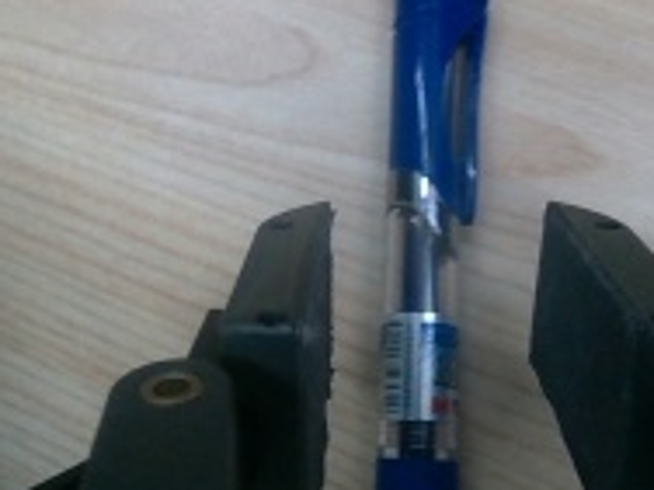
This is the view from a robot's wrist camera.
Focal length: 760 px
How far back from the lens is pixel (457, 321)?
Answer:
Approx. 0.119 m.
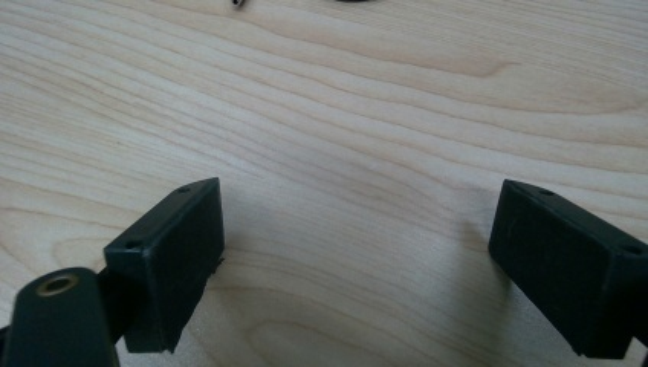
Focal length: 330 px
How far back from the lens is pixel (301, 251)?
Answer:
Approx. 0.101 m.
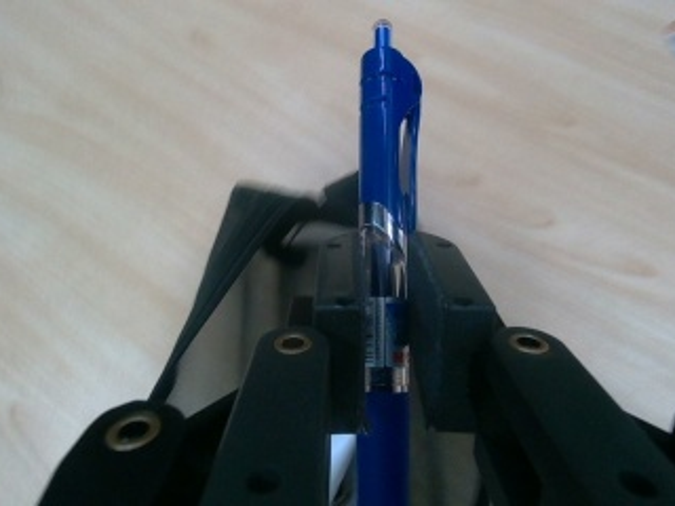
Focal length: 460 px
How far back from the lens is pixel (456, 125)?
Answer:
Approx. 0.258 m.
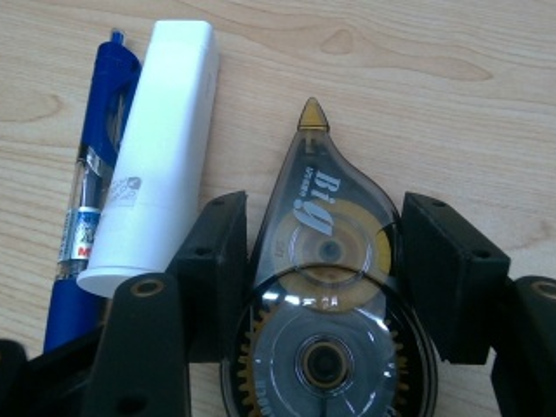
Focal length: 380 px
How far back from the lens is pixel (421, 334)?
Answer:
Approx. 0.079 m.
